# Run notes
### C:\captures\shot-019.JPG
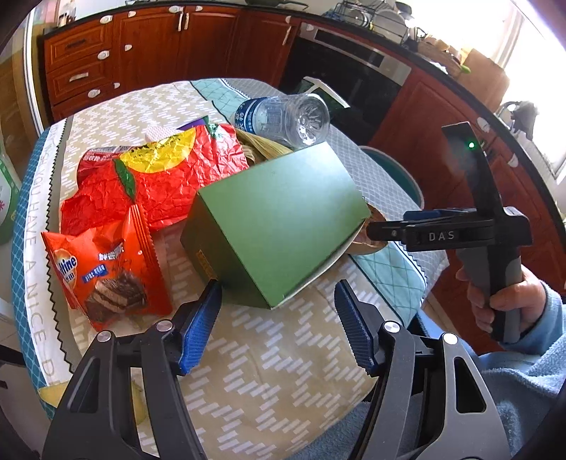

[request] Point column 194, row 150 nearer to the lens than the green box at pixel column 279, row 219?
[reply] No.
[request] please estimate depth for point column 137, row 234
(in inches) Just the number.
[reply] 4.5
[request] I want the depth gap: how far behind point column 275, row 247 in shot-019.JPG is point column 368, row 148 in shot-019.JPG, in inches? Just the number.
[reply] 17.3
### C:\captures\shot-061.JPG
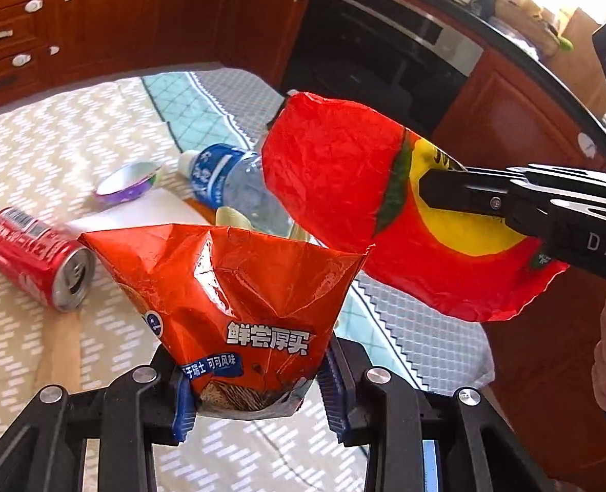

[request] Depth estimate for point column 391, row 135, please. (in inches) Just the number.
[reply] 5.7
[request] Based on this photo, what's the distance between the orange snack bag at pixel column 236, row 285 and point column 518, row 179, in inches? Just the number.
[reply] 5.0
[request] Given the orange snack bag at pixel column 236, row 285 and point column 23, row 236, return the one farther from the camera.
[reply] point column 23, row 236
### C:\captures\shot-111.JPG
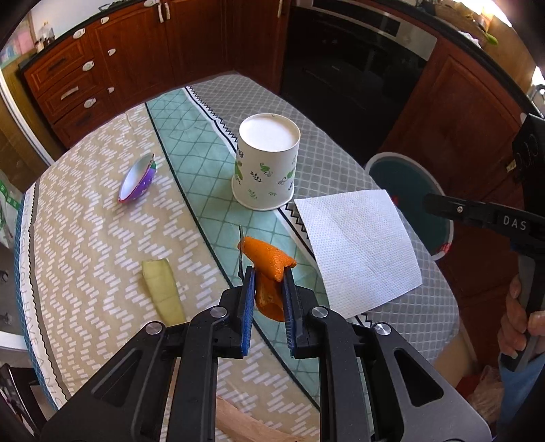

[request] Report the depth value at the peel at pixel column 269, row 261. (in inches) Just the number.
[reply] 4.5
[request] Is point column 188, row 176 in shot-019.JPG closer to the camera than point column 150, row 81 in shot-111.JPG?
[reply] Yes.
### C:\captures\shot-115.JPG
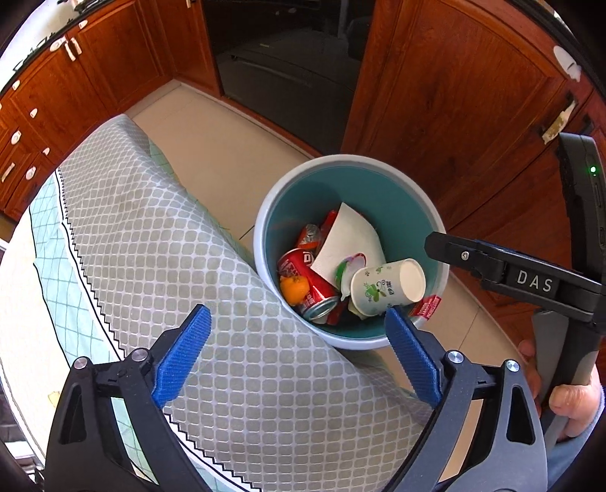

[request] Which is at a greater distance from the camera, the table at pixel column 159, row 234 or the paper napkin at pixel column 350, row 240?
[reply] paper napkin
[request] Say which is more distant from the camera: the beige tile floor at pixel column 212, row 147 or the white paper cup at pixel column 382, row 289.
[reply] beige tile floor
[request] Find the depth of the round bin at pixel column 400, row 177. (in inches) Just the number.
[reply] 10.7
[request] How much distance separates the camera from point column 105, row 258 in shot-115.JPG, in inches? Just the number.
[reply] 6.7
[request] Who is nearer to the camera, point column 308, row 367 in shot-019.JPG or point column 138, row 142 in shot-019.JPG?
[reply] point column 308, row 367 in shot-019.JPG
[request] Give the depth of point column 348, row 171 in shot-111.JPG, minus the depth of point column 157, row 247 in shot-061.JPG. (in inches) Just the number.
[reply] 6.5
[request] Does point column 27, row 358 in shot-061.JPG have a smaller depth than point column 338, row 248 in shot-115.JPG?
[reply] Yes.
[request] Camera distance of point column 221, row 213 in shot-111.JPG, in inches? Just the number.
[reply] 8.6
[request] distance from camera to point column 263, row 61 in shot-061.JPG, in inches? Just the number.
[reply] 44.1
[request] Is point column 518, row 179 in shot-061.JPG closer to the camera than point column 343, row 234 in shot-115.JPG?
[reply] Yes.
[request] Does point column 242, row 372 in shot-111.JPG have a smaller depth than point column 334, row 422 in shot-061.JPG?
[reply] No.
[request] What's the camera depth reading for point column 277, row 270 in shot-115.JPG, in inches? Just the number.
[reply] 13.0
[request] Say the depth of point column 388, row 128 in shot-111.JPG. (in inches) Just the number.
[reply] 22.1
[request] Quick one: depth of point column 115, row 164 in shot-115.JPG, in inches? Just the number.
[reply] 8.3
